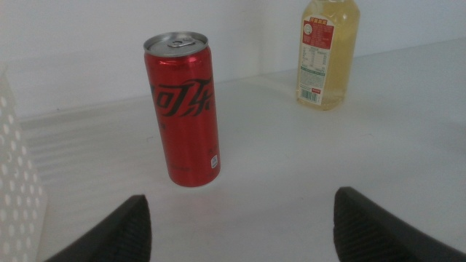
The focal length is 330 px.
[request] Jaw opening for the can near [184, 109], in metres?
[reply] 0.052 m
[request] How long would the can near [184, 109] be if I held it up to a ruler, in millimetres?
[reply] 150 mm
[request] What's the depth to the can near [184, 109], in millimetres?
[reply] 278 mm
